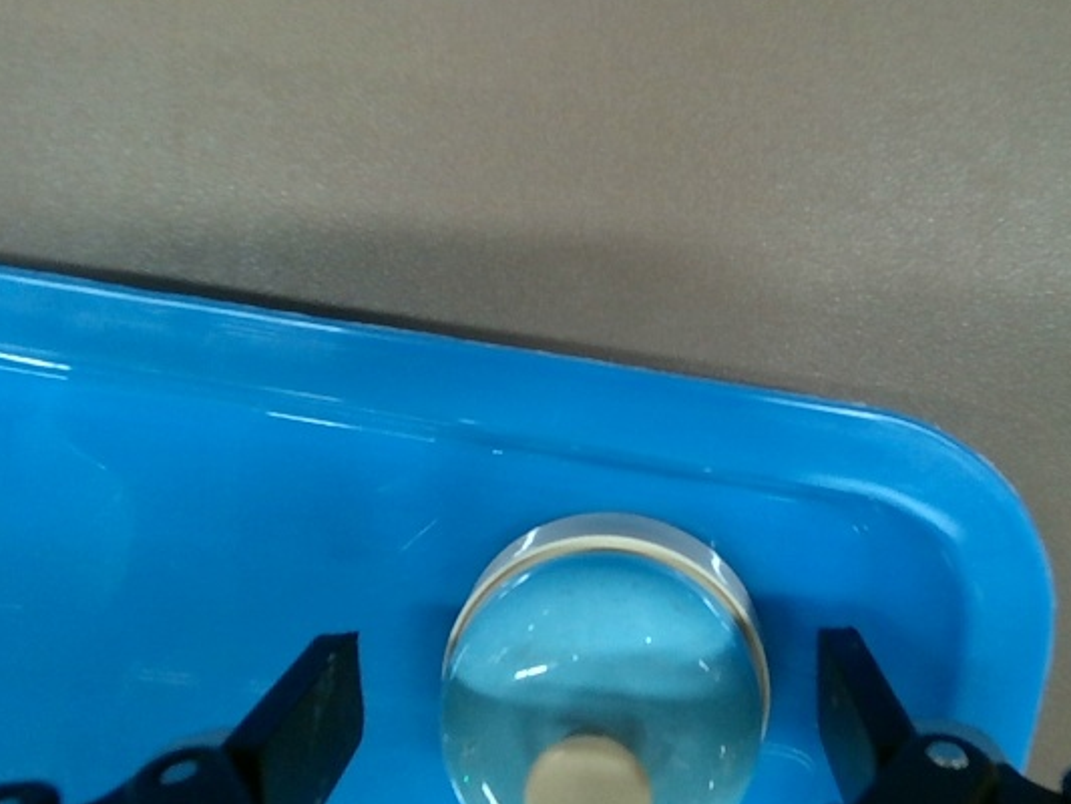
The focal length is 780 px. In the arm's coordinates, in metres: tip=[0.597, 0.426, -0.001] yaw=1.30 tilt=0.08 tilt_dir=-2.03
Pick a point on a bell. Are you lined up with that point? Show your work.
Bell: at (593, 732)
Going straight down, the gripper lands at: (588, 644)
Offset right in the picture ~ 0.006 m
Offset up in the picture ~ 0.005 m, after correcting for the viewing angle (in raw pixels, the point is below the landing spot)
Picture right, in the arm's axes = (cos(yaw), sin(yaw)) = (cos(1.30), sin(1.30)) = (0.267, 0.964)
Picture up, in the arm's axes = (-sin(yaw), cos(yaw)) = (-0.964, 0.267)
Move = offset right * picture right + offset up * picture up = 0.006 * (0.267, 0.964) + 0.005 * (-0.964, 0.267) = (-0.003, 0.007) m
Target = tip + move = (0.597, 0.426) + (-0.003, 0.007) = (0.594, 0.433) m
Distance to move = sqrt((-0.003)**2 + 0.007**2) = 0.008 m
Lined up (within 0.02 m)? 0.008 < 0.02, so yes
